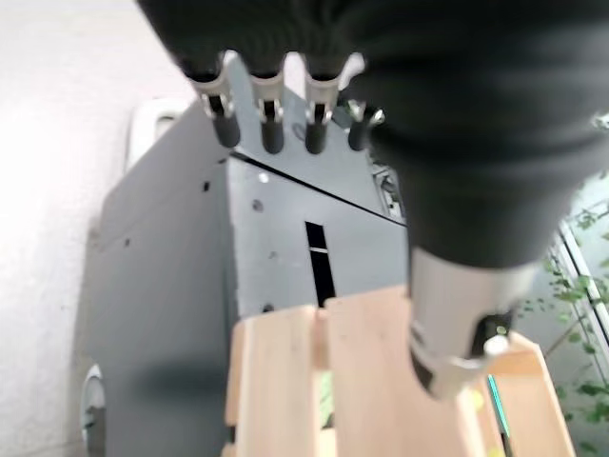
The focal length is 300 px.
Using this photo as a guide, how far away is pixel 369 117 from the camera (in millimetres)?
140

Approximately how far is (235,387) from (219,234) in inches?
5.26

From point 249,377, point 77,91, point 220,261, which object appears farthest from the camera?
point 77,91

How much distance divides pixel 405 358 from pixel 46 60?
3.206ft

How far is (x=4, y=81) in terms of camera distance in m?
0.601

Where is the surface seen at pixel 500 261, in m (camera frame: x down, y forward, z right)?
(0.003, 0.060, 0.038)

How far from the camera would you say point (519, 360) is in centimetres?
37.4

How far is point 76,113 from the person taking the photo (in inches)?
27.43

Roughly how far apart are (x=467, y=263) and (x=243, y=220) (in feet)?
0.771

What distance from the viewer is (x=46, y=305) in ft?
1.722

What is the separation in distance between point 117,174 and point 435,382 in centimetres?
83.1

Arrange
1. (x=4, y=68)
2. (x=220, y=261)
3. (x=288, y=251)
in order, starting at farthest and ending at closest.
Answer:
(x=4, y=68) → (x=288, y=251) → (x=220, y=261)

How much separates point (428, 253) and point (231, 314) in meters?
0.199

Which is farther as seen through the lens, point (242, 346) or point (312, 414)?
point (242, 346)

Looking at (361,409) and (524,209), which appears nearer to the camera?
(524,209)

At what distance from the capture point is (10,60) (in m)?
0.626

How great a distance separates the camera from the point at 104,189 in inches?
26.80

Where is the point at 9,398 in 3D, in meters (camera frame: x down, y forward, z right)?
(0.231, 0.444, -0.454)

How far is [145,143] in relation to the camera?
787 millimetres

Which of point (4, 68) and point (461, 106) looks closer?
point (461, 106)

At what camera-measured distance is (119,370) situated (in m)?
0.368

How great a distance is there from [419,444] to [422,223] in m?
0.103

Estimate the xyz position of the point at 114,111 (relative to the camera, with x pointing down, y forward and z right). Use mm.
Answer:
(-344, 775, -504)
